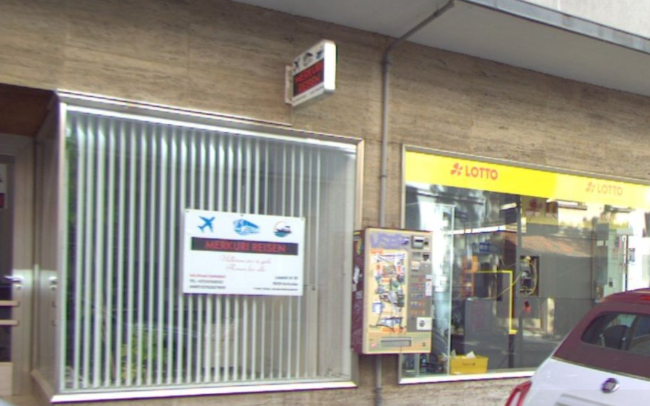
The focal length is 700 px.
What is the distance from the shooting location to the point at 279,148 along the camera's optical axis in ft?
25.6

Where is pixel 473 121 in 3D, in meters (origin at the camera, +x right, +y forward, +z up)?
(1.44, 6.85, 0.75)

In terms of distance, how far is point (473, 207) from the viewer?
13.1 m

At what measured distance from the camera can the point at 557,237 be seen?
310 inches

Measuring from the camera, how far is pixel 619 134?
7.77 m

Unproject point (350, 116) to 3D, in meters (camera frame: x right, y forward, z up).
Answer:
(0.23, 6.27, 0.73)

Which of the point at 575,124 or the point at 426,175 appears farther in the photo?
the point at 575,124

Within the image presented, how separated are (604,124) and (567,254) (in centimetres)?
145

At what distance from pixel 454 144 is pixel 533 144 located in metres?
0.98

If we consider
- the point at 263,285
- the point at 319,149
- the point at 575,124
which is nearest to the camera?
the point at 263,285

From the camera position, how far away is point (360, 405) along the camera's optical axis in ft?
19.9

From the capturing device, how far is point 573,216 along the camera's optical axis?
8091 millimetres

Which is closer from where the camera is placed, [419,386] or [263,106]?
[263,106]

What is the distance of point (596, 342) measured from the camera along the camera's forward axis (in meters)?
3.45

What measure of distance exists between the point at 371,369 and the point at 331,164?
1.84 meters

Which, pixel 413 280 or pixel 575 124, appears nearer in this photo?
pixel 413 280

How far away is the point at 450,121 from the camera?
6744 mm

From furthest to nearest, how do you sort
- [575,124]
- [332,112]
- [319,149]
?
[575,124], [319,149], [332,112]

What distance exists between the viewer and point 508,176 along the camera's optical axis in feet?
23.1

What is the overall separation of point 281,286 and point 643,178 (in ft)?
15.1

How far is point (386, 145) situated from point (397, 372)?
198cm

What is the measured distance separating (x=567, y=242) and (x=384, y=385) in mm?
3184

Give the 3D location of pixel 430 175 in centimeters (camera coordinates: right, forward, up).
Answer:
(100, 661, 25)
